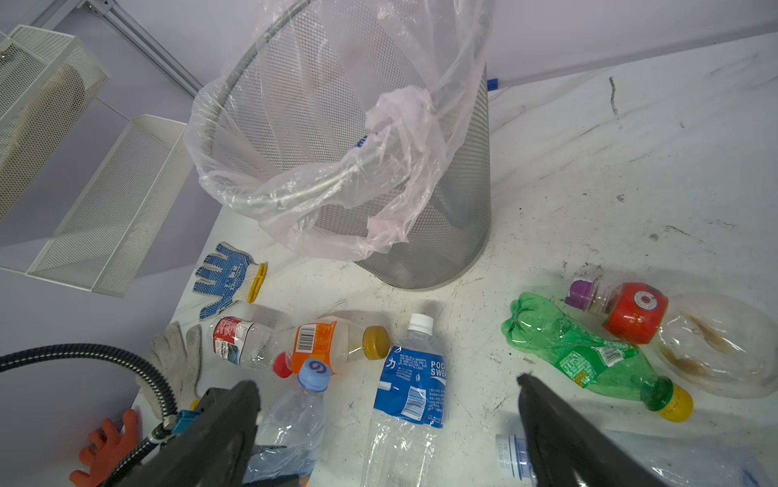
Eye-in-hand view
Along the gripper's pointing direction, would the orange-label bottle at (324, 341) lie beyond a 300 mm advance? True or false?
Answer: False.
Along the gripper's pointing direction, would the blue-label bottle at (414, 388) lie beyond a 300 mm advance? True or false?
Answer: False.
Along the gripper's pointing direction, would the bin at (420, 189) lie beyond a 70 mm advance? True or false?
Answer: True.
Along the gripper's pointing direction, would the green bottle at (581, 354) lie beyond a 260 mm advance? True or false?
Answer: False.
